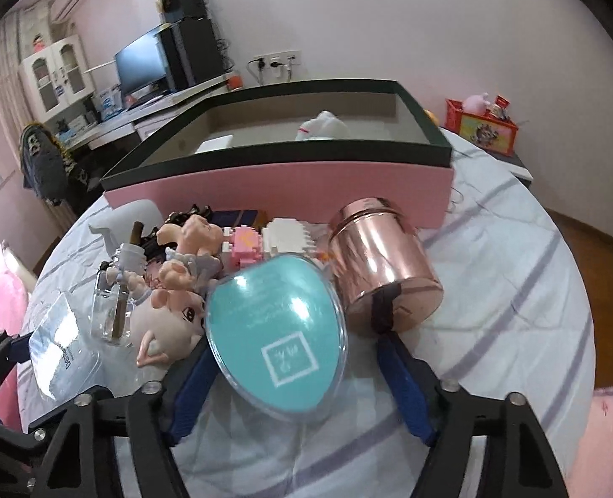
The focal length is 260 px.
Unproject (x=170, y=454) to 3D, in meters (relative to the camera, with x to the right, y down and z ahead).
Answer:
(-0.037, 0.055, 0.046)

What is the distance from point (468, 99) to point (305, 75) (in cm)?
80.2

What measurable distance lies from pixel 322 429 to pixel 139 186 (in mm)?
208

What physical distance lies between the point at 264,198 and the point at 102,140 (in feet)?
5.135

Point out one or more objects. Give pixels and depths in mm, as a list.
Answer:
- teal case [280,330]: 89 mm

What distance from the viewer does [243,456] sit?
80mm

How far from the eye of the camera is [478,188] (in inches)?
7.36

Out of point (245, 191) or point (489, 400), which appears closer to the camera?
point (489, 400)

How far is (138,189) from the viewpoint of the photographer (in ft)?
0.577

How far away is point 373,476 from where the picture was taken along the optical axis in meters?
0.069

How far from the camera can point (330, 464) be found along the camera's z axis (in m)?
0.075

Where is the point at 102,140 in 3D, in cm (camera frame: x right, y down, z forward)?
(-116.1, -65.9, 105.1)

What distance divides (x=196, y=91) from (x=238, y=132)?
3.025 feet

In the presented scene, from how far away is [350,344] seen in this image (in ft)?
0.370

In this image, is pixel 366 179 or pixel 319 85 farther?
pixel 319 85

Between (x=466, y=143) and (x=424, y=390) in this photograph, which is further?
(x=466, y=143)

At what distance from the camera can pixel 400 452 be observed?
7.4cm

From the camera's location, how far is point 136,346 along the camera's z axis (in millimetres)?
90
